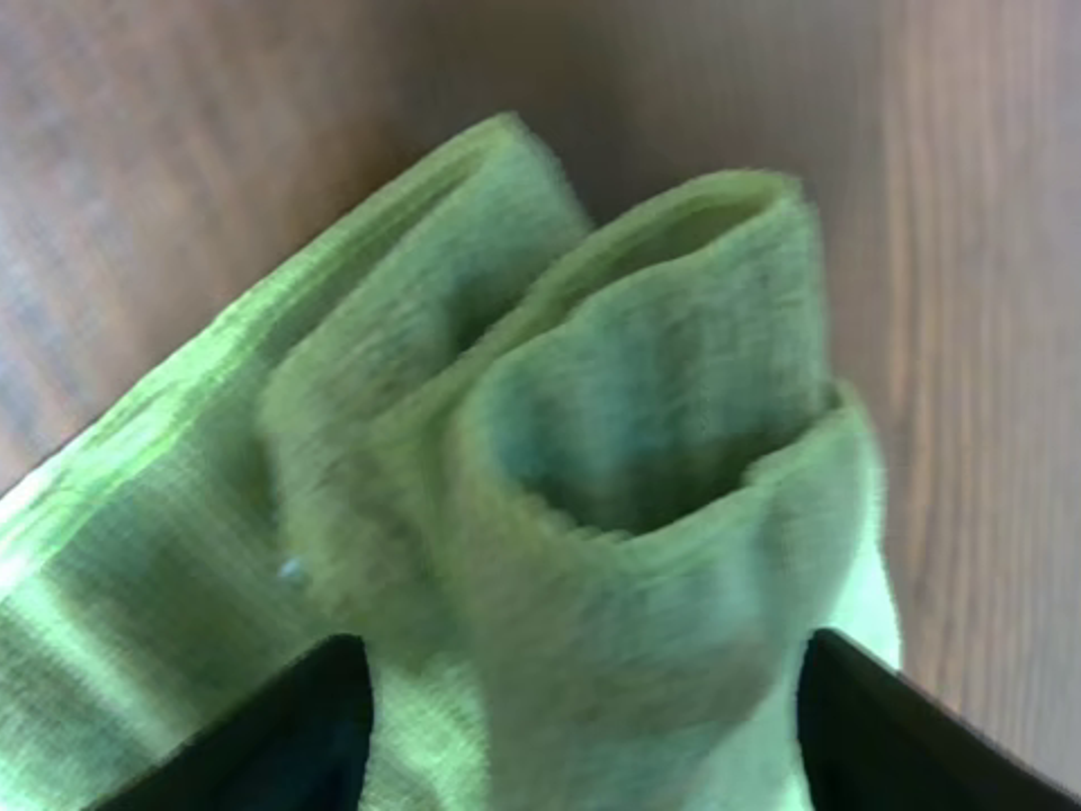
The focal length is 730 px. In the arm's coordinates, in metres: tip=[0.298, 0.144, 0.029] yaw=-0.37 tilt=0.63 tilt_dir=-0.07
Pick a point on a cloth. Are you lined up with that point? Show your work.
Cloth: pixel (102, 616)
Going straight down, the gripper lands at: (564, 665)
Gap right in the image ≈ -0.048 m
Gap up in the image ≈ 0.011 m
Image right, in the arm's axes = (cos(yaw), sin(yaw)) = (cos(-0.37), sin(-0.37)) = (0.932, -0.362)
Image up, in the arm's axes = (-sin(yaw), cos(yaw)) = (0.362, 0.932)
Move = gap right × image right + gap up × image up = -0.048 × (0.932, -0.362) + 0.011 × (0.362, 0.932) = (-0.041, 0.028) m
Target = tip + move = (0.298, 0.144) + (-0.041, 0.028) = (0.257, 0.172) m
Distance to move = √((-0.041)² + 0.028²) = 0.050 m
Lined up (within 0.02 m)? 0.050 ≥ 0.02, so no
